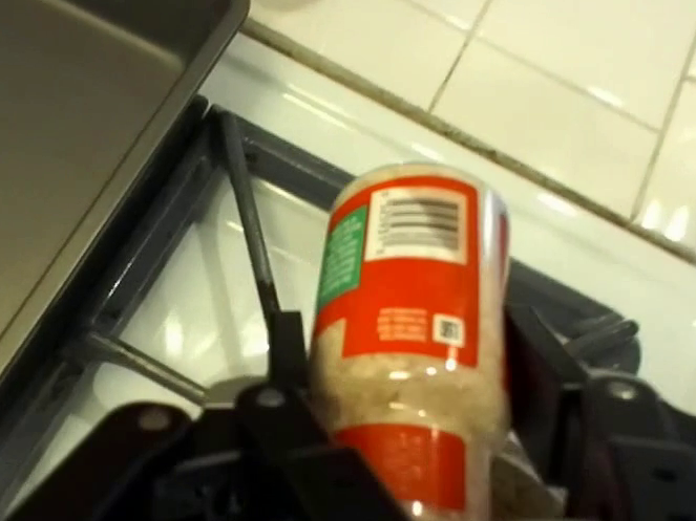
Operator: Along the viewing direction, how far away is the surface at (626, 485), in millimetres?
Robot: approx. 99 millimetres
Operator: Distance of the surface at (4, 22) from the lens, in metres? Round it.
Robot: approx. 0.33 metres
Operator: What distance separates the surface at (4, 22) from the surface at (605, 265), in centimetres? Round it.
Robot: approx. 30 centimetres
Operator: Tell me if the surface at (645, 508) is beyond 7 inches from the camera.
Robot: no
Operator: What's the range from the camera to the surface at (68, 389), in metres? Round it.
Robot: approx. 0.30 metres
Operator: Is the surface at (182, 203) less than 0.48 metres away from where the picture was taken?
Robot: yes
